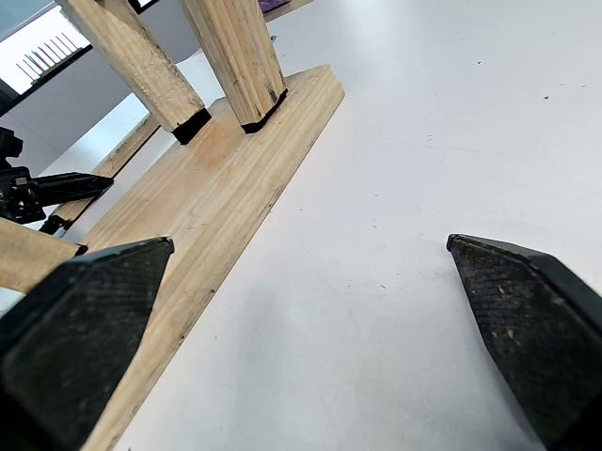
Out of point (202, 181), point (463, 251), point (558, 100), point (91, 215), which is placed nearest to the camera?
point (463, 251)

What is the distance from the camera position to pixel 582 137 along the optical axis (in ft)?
0.342

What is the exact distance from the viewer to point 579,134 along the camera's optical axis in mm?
105

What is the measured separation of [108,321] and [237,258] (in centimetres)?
9.2

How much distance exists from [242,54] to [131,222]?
0.438 ft

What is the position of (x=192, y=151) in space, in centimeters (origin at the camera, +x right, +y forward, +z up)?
(-9.8, 24.6, 7.2)

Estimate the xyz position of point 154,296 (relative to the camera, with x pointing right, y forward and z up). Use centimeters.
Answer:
(-4.7, 8.9, -1.9)

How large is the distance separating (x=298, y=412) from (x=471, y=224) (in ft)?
0.293

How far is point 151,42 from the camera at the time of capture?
0.226 metres

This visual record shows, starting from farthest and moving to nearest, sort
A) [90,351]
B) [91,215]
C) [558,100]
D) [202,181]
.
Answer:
[91,215], [202,181], [558,100], [90,351]

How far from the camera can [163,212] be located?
0.190 m

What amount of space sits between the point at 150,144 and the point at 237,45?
285 millimetres

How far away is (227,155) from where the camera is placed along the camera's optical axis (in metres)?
0.200

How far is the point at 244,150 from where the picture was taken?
0.191 meters

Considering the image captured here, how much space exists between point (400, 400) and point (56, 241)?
26.5 cm

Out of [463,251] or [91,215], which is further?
[91,215]

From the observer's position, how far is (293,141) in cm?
18.5

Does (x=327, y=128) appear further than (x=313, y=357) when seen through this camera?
Yes

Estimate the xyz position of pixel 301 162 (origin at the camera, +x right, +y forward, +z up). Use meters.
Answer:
(-0.003, 0.188, 0.049)

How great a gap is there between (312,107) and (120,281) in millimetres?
166

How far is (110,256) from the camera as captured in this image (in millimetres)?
70

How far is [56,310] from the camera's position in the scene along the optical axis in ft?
0.175

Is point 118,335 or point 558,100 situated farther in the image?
point 558,100
